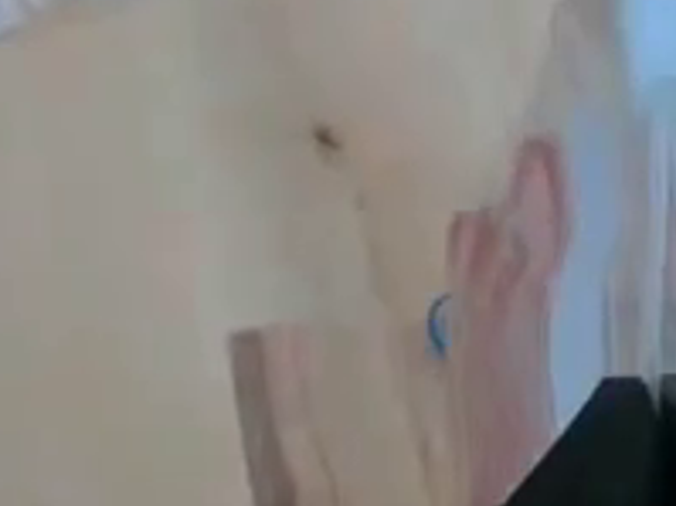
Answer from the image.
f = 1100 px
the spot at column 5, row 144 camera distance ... 34 centimeters
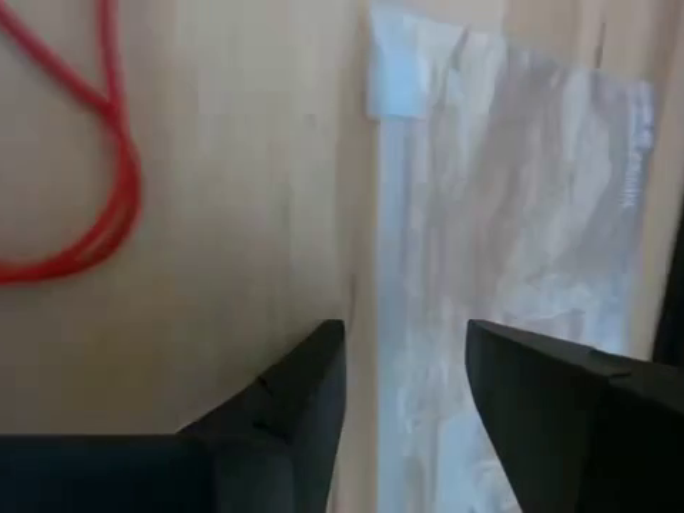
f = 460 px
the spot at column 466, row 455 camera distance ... 15 centimeters
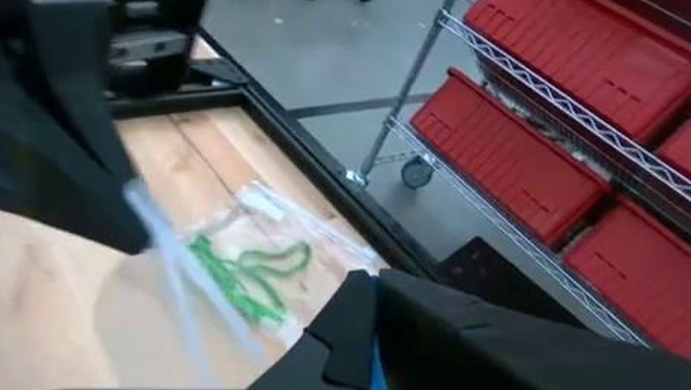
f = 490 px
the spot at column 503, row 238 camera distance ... 140 centimeters
